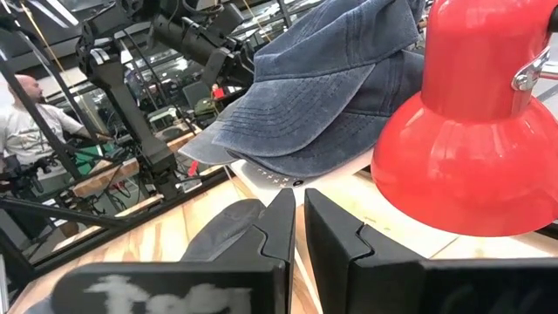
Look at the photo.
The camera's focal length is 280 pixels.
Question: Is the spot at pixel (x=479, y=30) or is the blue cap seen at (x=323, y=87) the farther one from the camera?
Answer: The blue cap seen at (x=323, y=87), it's more distant.

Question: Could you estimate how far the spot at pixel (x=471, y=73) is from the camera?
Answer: Close to 0.149 m.

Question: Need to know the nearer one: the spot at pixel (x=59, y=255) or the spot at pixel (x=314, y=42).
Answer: The spot at pixel (x=314, y=42), by the look of it.

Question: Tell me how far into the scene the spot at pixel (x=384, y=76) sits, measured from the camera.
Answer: Close to 0.246 m.

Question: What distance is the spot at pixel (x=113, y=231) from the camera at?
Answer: I'd estimate 0.718 m.

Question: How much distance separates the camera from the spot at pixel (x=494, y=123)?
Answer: I'd estimate 0.156 m.

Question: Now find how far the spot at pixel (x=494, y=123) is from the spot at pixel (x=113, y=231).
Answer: About 0.806 m apart.

